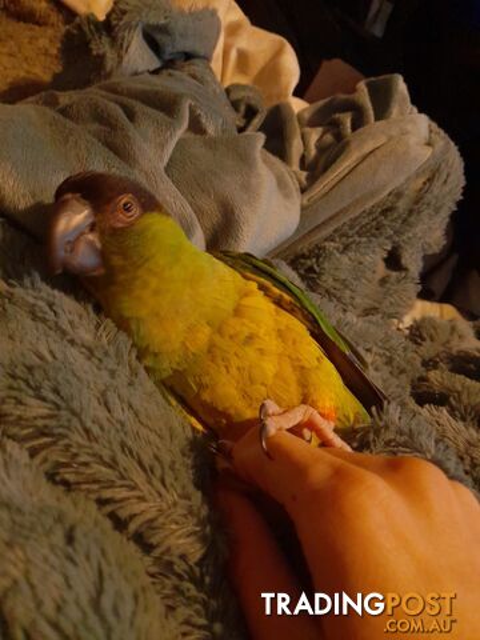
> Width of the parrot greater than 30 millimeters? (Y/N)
Y
